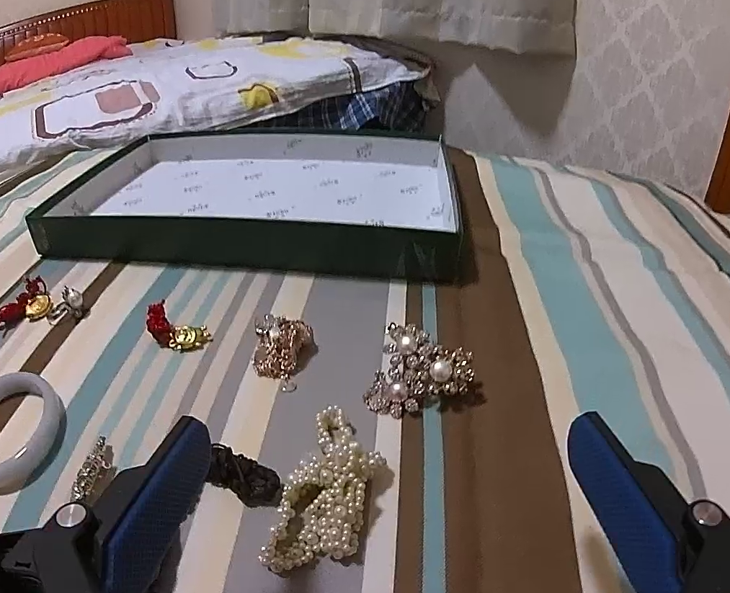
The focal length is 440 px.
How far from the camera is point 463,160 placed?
0.437 meters

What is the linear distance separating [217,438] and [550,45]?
0.883 meters

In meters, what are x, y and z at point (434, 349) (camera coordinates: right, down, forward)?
(0.030, 0.023, 0.191)

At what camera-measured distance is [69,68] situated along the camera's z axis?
60.80 inches

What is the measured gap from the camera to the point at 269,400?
19.0cm

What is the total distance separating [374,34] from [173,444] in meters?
1.102

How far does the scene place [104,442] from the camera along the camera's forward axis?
0.157m

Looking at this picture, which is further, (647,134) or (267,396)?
(647,134)

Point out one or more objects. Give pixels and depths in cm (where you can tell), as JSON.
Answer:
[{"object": "pearl bracelet", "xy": [327, 501]}, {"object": "bed", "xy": [111, 101], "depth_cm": 70.2}, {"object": "pearl brooch", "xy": [424, 372], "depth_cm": 18.7}, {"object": "dark tassel", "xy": [244, 473], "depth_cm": 14.9}]

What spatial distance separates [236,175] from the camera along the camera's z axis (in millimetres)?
409

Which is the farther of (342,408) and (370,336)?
(370,336)

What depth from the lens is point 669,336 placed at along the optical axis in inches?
8.89

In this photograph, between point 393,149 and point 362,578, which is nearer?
point 362,578

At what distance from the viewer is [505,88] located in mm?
887

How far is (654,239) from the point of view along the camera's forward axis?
332mm

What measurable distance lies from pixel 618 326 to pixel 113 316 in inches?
11.91

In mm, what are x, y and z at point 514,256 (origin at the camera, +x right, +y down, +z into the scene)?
(103, -28, 293)

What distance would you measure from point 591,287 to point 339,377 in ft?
0.590
